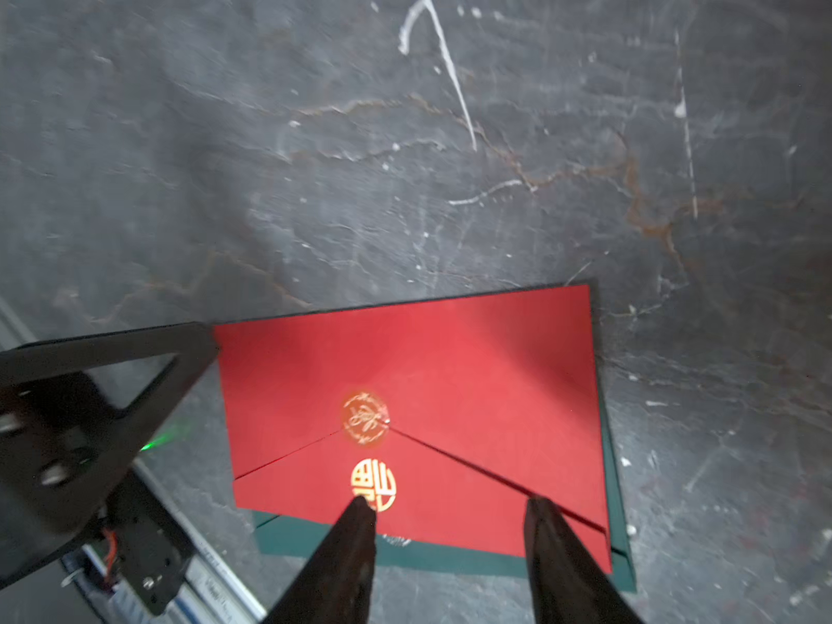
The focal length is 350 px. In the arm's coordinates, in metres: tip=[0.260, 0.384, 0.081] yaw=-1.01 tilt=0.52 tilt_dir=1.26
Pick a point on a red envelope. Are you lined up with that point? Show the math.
Red envelope: at (429, 406)
Going straight down, the gripper lands at: (507, 425)
Error right in the image ≈ -0.038 m
Error up in the image ≈ 0.004 m
Image right, in the arm's axes = (cos(yaw), sin(yaw)) = (cos(-1.01), sin(-1.01)) = (0.532, -0.847)
Image up, in the arm's axes = (-sin(yaw), cos(yaw)) = (0.847, 0.532)
Move = error right × image right + error up × image up = -0.038 × (0.532, -0.847) + 0.004 × (0.847, 0.532) = (-0.017, 0.034) m
New position = tip + move = (0.260, 0.384) + (-0.017, 0.034) = (0.243, 0.418) m
Length of the move = √((-0.017)² + 0.034²) = 0.038 m
Lined up (within 0.02 m)? 0.038 ≥ 0.02, so no
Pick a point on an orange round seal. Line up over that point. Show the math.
Orange round seal: at (364, 410)
Going straight down, the gripper lands at: (507, 425)
Error right in the image ≈ -0.075 m
Error up in the image ≈ -0.003 m
Image right, in the arm's axes = (cos(yaw), sin(yaw)) = (cos(-1.01), sin(-1.01)) = (0.532, -0.847)
Image up, in the arm's axes = (-sin(yaw), cos(yaw)) = (0.847, 0.532)
Move = error right × image right + error up × image up = -0.075 × (0.532, -0.847) + (-0.003) × (0.847, 0.532) = (-0.042, 0.062) m
New position = tip + move = (0.260, 0.384) + (-0.042, 0.062) = (0.218, 0.446) m
Length of the move = √((-0.042)² + 0.062²) = 0.075 m
Lined up before moving (within 0.02 m)? 0.075 ≥ 0.02, so no
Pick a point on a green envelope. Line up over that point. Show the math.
Green envelope: at (287, 536)
Going straight down, the gripper lands at: (507, 425)
Error right in the image ≈ -0.134 m
Error up in the image ≈ -0.084 m
Image right, in the arm's axes = (cos(yaw), sin(yaw)) = (cos(-1.01), sin(-1.01)) = (0.532, -0.847)
Image up, in the arm's axes = (-sin(yaw), cos(yaw)) = (0.847, 0.532)
Move = error right × image right + error up × image up = -0.134 × (0.532, -0.847) + (-0.084) × (0.847, 0.532) = (-0.142, 0.069) m
New position = tip + move = (0.260, 0.384) + (-0.142, 0.069) = (0.118, 0.453) m
Length of the move = √((-0.142)² + 0.069²) = 0.158 m
Lined up before moving (within 0.02 m)? 0.158 ≥ 0.02, so no
